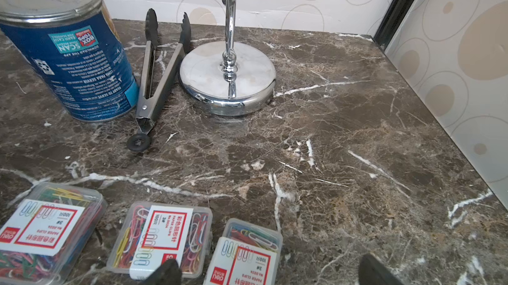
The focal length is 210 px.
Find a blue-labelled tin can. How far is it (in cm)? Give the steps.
Pixel: (48, 11)
Edge pixels: (34, 68), (106, 9)
Span in the image = sqrt((106 - 34)**2 + (68 - 9)**2) = 93 px
Real span ~ 8.4 cm
Depth = focal length * real span / span in the image = 210 * 8.4 / 93 = 19.0 cm
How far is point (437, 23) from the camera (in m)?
0.41
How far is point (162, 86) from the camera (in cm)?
27.3
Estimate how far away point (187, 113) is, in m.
0.28
